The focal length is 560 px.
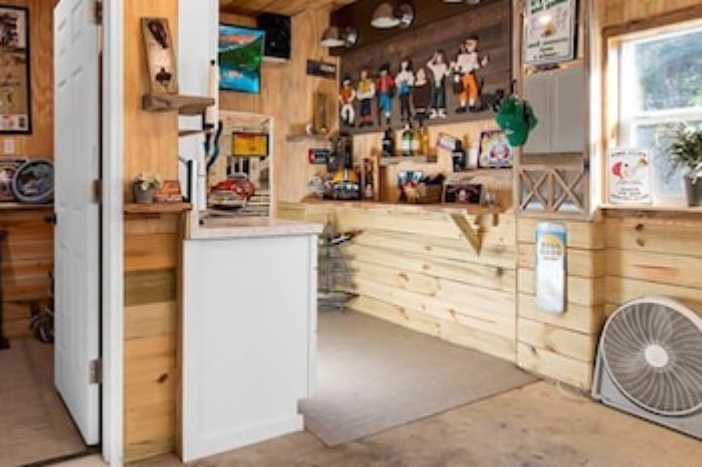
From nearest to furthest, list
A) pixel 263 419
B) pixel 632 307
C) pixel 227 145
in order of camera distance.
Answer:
pixel 263 419
pixel 632 307
pixel 227 145

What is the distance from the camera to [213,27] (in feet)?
8.16

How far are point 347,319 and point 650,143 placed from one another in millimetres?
2463

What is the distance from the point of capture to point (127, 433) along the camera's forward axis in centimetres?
219

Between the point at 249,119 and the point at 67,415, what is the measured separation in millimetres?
2226

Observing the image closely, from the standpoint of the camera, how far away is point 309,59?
4.93 meters

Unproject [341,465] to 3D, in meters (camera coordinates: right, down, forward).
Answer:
(-0.05, 0.92, 2.29)

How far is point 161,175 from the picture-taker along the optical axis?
222 cm

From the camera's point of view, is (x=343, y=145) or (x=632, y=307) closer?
(x=632, y=307)

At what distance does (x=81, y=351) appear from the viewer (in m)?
2.34

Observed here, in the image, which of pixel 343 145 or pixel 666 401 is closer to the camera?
pixel 666 401

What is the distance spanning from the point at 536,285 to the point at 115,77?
2.56m

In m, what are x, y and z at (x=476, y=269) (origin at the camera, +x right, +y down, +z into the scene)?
(0.80, 0.23, 3.80)

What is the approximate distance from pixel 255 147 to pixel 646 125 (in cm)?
230

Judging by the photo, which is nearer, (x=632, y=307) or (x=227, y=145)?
(x=632, y=307)

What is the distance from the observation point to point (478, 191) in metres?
3.90

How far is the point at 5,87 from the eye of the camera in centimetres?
364

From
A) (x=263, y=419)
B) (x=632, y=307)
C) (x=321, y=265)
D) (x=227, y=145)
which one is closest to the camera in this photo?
(x=263, y=419)

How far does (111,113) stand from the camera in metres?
2.08

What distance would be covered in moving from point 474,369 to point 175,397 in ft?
6.15

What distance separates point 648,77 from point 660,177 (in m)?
0.53

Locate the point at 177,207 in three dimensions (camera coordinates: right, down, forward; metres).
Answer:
(-0.69, -0.10, 2.15)

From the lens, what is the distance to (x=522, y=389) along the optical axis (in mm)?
3220
